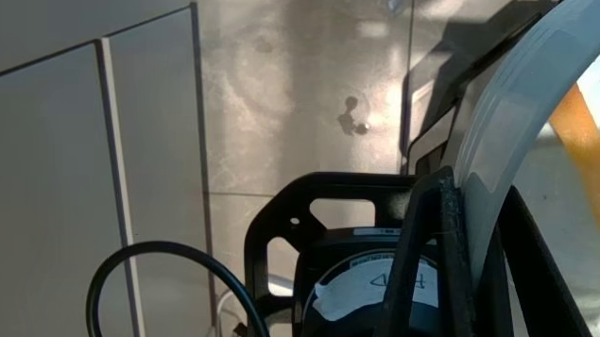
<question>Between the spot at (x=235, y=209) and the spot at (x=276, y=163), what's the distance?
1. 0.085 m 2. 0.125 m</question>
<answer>2. 0.125 m</answer>
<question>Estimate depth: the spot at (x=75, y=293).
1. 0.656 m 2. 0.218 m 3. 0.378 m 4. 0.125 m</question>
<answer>1. 0.656 m</answer>
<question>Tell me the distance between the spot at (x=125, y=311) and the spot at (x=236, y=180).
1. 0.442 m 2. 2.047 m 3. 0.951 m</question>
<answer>1. 0.442 m</answer>
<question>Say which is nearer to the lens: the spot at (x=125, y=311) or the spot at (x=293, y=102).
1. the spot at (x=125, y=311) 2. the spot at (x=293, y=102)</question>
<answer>1. the spot at (x=125, y=311)</answer>
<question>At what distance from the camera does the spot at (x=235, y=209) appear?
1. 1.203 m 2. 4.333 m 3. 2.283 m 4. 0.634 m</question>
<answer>1. 1.203 m</answer>
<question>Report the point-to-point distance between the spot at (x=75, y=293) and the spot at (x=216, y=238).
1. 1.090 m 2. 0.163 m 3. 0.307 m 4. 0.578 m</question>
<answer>4. 0.578 m</answer>
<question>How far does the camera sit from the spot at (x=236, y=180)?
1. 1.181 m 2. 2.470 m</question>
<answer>1. 1.181 m</answer>
